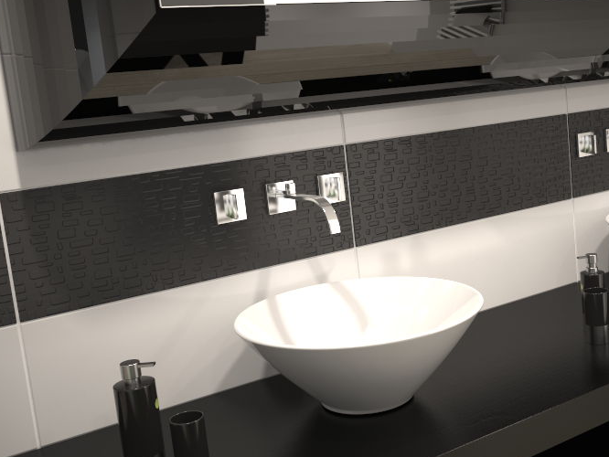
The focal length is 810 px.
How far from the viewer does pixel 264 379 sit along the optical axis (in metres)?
2.07

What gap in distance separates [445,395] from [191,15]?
0.98 metres

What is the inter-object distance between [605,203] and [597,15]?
71cm

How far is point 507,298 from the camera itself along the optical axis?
248 centimetres

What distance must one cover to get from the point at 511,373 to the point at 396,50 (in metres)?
0.81

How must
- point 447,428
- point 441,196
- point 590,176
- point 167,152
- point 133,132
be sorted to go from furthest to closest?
point 590,176 → point 441,196 → point 167,152 → point 133,132 → point 447,428

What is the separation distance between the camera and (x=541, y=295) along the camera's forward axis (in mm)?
2519

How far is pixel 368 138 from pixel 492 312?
67cm

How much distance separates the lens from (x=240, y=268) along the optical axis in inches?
79.5

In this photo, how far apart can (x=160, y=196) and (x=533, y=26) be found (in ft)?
3.51

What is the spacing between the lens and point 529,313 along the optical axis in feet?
7.69

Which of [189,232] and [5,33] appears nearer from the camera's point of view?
[5,33]

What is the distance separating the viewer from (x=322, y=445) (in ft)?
5.37

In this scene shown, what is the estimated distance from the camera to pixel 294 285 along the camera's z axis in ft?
6.89

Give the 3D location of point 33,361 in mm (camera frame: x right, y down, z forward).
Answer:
(-578, 284, 1796)

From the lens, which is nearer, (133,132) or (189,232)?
(133,132)

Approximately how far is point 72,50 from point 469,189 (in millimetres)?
1243

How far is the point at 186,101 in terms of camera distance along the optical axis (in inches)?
67.1

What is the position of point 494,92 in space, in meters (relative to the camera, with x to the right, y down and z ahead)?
(0.53, -0.38, 2.24)

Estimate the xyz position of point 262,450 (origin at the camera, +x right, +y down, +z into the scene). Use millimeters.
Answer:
(-82, 446, 1654)

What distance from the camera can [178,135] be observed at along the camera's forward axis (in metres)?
1.91

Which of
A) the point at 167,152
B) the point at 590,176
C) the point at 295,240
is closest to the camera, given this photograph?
the point at 167,152

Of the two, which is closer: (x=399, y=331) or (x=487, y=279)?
(x=399, y=331)
